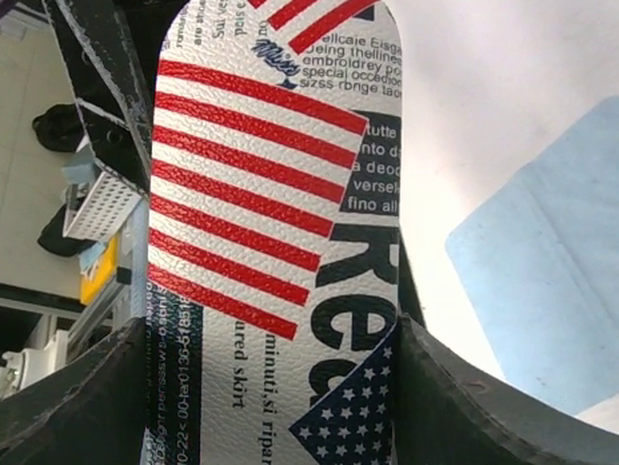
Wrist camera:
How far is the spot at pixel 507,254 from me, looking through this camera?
0.349 metres

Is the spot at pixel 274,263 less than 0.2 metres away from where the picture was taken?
yes

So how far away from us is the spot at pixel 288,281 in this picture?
0.128 metres

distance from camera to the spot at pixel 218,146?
0.127 metres

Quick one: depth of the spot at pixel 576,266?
0.312 metres

